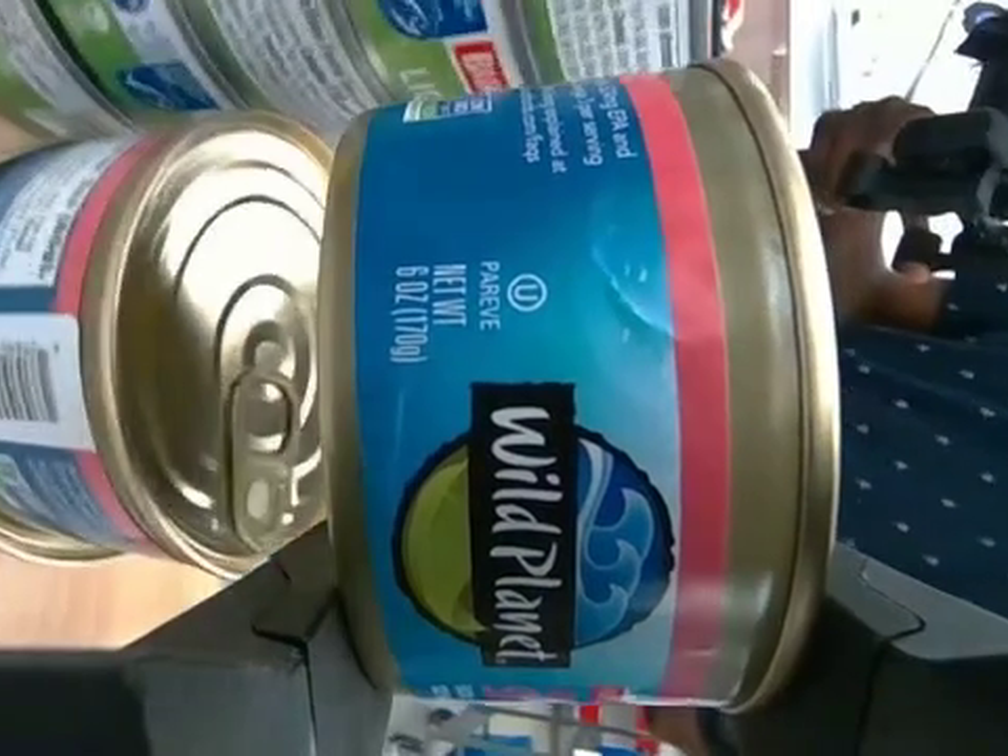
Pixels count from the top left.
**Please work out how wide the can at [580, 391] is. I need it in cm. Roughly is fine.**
5 cm.

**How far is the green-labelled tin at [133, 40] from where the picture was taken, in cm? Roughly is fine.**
13 cm.

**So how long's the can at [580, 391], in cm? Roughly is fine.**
7 cm.

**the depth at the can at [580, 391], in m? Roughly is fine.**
0.06 m.

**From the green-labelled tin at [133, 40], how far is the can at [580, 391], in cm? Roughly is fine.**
13 cm.

